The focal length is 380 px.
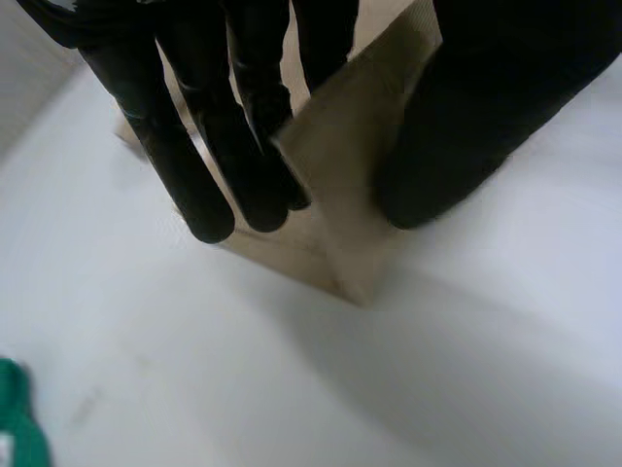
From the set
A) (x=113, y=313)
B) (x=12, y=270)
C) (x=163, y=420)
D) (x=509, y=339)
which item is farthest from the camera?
(x=12, y=270)

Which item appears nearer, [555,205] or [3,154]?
[555,205]

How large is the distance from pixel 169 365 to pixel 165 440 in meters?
0.045

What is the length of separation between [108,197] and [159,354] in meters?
0.209

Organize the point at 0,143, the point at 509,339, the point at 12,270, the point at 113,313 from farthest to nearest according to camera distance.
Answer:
the point at 0,143 → the point at 12,270 → the point at 113,313 → the point at 509,339

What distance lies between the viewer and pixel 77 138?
53.1 cm

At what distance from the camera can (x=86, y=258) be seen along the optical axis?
0.351 m

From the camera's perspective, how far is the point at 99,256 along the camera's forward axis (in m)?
0.343

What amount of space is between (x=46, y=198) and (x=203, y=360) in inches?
14.58

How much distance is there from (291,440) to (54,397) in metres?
0.191

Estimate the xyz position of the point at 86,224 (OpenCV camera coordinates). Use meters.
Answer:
(-0.228, -0.013, 0.384)

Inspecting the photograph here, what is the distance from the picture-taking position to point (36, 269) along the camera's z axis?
0.390m

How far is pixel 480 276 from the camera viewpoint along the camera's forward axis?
21.3 cm

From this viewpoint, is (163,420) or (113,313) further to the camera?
(113,313)

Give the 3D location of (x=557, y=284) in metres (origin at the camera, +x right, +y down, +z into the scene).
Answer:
(0.128, 0.025, 0.198)

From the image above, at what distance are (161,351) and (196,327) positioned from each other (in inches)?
1.15

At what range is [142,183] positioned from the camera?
370mm

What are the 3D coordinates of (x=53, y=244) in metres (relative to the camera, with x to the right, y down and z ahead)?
(-0.271, 0.008, 0.397)

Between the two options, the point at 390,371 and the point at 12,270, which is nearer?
the point at 390,371

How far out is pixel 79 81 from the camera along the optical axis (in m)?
0.675

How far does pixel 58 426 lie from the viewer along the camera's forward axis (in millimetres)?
260

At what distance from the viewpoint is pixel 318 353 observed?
0.732 feet

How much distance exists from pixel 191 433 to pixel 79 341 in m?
0.136
